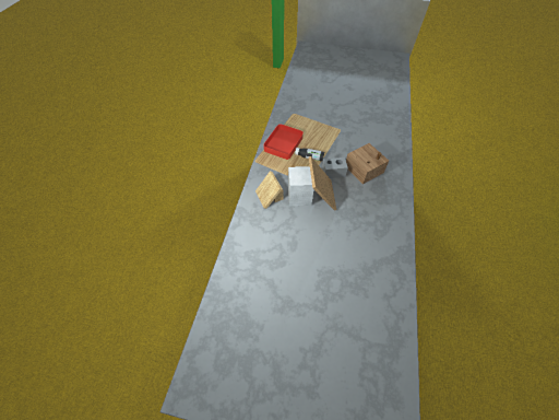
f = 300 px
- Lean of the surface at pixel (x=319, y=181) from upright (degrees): 35
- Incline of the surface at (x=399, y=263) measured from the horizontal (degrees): 0
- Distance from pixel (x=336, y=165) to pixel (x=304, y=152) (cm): 16
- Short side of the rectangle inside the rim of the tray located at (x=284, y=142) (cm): 13
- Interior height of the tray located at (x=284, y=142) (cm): 3
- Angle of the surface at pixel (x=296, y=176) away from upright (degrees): 90
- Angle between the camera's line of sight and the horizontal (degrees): 56
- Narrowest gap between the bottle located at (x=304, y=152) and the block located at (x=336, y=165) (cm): 3
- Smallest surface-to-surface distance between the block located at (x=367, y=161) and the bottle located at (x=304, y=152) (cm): 10
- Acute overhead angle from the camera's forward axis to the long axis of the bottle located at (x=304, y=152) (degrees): 74
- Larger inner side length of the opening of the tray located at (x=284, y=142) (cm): 16
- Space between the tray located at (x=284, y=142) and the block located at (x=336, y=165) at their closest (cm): 15
